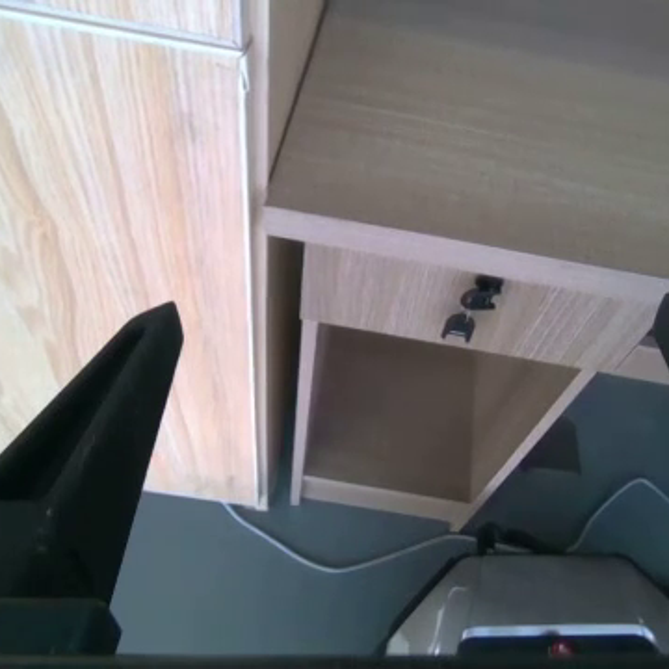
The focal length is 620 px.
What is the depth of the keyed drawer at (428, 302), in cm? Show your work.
True span ≈ 28.5 cm
Endpoints: (304, 281), (639, 339)
Span in the image = √((639 - 304)² + (339 - 281)²) = 340 px
Distance = focal length × true span / span in the image = 620 × 28.5 / 340 = 52.0 cm
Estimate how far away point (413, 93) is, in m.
0.512
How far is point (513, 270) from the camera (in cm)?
43.7
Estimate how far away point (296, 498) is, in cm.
100.5
